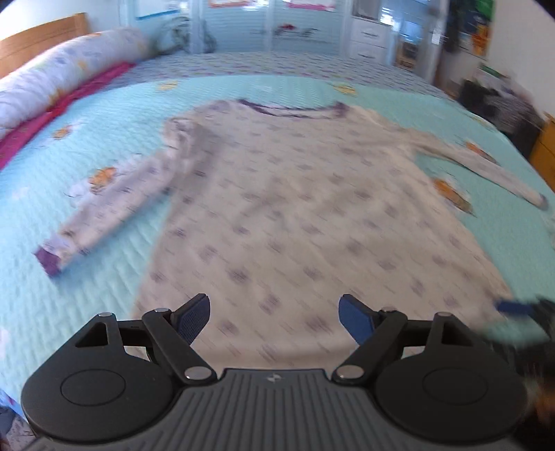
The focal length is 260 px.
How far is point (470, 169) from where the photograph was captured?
1.296 feet

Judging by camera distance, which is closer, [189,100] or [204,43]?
[189,100]

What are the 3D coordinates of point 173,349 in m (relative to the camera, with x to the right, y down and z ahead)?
(-0.030, 0.034, 0.069)

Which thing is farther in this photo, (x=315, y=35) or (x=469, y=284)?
(x=315, y=35)

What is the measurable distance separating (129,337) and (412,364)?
0.312 feet

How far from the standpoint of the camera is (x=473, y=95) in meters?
1.119

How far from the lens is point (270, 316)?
195 mm

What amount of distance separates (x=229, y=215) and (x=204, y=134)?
0.690 feet

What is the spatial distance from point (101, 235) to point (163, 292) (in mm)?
111

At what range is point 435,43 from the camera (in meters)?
1.647

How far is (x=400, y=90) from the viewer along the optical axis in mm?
758

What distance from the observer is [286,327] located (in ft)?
0.621

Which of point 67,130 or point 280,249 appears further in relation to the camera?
point 67,130

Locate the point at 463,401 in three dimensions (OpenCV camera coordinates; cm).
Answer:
(4.6, 4.0, 4.0)

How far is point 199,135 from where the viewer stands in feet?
1.282

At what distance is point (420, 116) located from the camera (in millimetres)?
578

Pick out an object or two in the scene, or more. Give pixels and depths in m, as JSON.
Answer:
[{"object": "shirt", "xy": [295, 194], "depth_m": 0.299}]

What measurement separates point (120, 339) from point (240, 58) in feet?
4.122
